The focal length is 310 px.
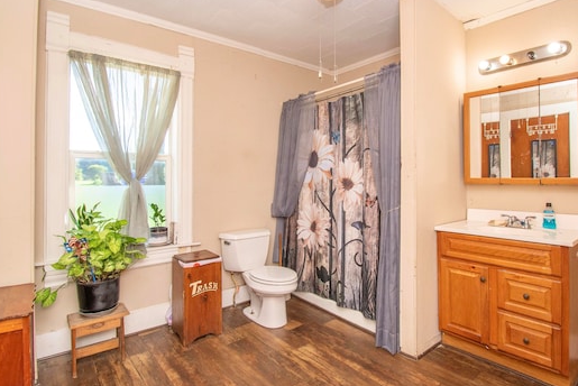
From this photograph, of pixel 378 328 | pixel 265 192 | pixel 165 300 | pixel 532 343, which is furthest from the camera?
pixel 265 192

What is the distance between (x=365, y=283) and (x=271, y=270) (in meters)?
0.80

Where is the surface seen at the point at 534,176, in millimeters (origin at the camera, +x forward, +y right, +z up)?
(2120, 1759, 118)

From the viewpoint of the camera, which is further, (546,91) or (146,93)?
(146,93)

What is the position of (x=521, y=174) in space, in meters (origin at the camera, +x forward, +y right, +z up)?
(2.18, 1.71, 0.14)

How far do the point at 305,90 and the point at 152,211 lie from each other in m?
2.06

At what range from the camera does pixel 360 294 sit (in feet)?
8.18

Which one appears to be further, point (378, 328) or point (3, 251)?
point (378, 328)

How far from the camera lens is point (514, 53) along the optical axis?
2.21m

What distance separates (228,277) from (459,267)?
1.98m

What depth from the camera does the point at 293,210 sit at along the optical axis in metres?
3.14

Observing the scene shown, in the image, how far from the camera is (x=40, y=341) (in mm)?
2224

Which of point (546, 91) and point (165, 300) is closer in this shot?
point (546, 91)

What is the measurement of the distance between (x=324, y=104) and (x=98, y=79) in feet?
5.80

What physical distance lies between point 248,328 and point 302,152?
1594mm

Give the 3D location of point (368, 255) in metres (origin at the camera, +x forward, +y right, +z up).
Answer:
(2.44, 0.63, -0.48)

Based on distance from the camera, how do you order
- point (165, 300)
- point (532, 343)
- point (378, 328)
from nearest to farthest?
point (532, 343) < point (378, 328) < point (165, 300)

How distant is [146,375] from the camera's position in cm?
203

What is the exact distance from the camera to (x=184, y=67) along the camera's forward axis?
269 cm

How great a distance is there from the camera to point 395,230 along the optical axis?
2167 millimetres

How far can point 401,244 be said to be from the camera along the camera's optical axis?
7.03 feet

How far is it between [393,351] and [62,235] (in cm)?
240

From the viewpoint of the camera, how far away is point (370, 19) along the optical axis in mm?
2443
